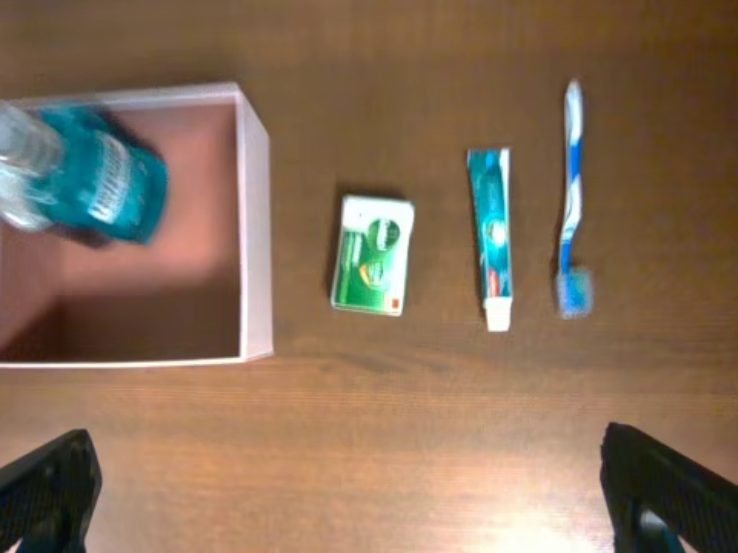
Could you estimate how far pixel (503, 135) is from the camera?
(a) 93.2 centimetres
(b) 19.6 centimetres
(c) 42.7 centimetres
c

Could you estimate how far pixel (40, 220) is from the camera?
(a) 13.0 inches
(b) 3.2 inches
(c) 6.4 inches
a

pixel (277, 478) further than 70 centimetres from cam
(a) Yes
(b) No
b

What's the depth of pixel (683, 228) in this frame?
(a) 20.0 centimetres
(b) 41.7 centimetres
b

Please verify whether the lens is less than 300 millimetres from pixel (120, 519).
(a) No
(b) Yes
a

